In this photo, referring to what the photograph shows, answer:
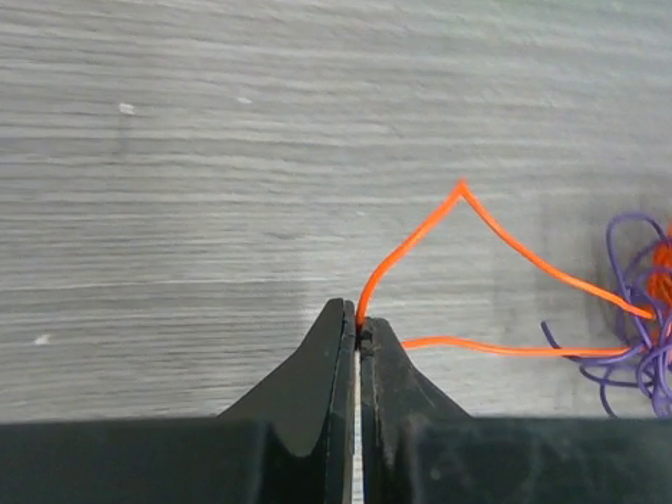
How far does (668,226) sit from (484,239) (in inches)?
3.38

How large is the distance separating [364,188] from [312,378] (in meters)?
0.122

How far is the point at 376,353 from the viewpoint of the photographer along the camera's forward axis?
11.0cm

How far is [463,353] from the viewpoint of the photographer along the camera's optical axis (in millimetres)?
218

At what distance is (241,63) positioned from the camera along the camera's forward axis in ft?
0.670

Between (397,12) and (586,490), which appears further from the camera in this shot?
(397,12)

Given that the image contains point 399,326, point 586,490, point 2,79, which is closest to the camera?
point 586,490

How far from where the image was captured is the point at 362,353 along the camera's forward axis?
114 mm

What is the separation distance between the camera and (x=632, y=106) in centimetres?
24.6

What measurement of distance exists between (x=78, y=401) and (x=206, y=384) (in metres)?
0.036

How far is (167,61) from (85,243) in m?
0.062

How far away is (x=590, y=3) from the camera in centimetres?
24.4

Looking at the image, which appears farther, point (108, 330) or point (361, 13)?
point (361, 13)

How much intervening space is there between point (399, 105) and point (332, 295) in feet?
0.233

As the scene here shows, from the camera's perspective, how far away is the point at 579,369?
0.756 ft

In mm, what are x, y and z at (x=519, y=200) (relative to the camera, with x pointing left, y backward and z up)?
(-69, -229, 19)

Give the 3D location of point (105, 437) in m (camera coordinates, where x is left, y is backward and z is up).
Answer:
(0.013, -0.035, -0.010)

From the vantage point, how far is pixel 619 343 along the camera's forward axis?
23.6cm

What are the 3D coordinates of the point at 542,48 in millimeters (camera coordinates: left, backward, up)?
(-80, -236, 79)

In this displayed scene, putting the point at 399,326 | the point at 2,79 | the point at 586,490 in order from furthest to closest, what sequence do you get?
the point at 399,326 > the point at 2,79 > the point at 586,490

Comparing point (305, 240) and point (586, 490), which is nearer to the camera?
point (586, 490)

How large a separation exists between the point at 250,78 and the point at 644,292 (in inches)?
6.58

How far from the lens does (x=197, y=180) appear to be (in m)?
0.198
